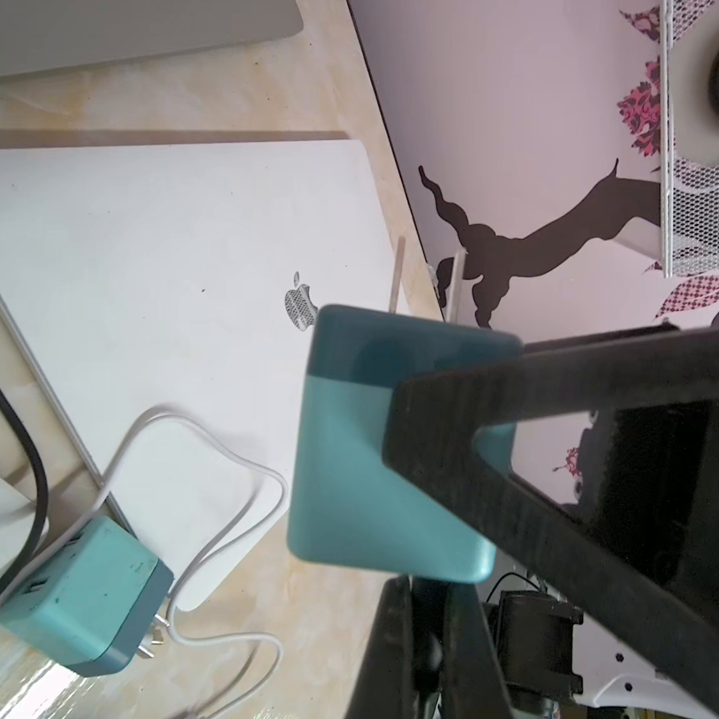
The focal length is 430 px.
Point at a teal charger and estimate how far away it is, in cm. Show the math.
Location: (80, 611)
Endpoints: (44, 563), (142, 638)
Span in the image = √((142 - 44)² + (638 - 563)²) = 123 px
True span ≈ 4.8 cm
Depth = focal length · true span / span in the image = 430 · 4.8 / 123 = 16.8 cm
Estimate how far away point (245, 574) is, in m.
0.269
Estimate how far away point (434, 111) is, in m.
0.530
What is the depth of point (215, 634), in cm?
24.8
